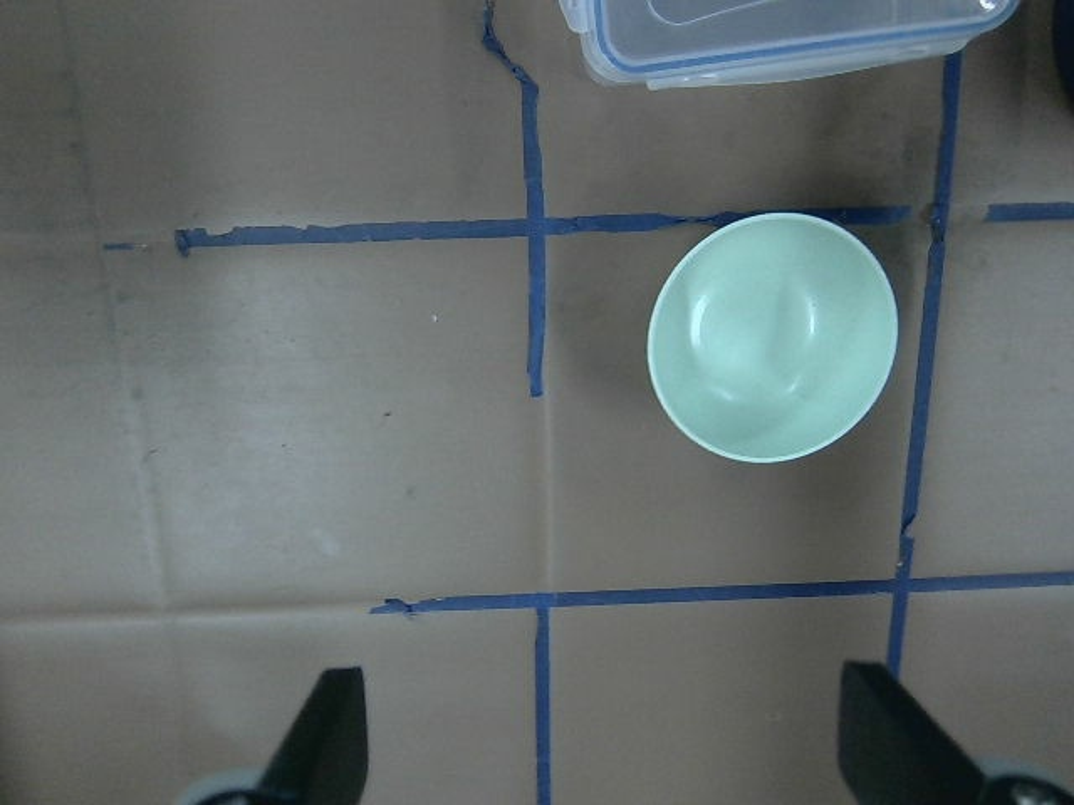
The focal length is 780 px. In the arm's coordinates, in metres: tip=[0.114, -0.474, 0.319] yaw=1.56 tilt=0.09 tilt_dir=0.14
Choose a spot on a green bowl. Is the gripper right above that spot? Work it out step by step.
Green bowl: at (774, 327)
Going straight down, the gripper lands at: (554, 400)
Offset right in the image ≈ 0.131 m
Offset up in the image ≈ 0.043 m
Image right, in the arm's axes = (cos(yaw), sin(yaw)) = (cos(1.56), sin(1.56)) = (0.011, 1.000)
Image up, in the arm's axes = (-sin(yaw), cos(yaw)) = (-1.000, 0.011)
Move = offset right · image right + offset up · image up = 0.131 · (0.011, 1.000) + 0.043 · (-1.000, 0.011) = (-0.042, 0.131) m
Goal = tip + move = (0.114, -0.474) + (-0.042, 0.131) = (0.072, -0.343) m
Length of the move = √((-0.042)² + 0.131²) = 0.138 m
Lined up (within 0.02 m)? 0.138 ≥ 0.02, so no
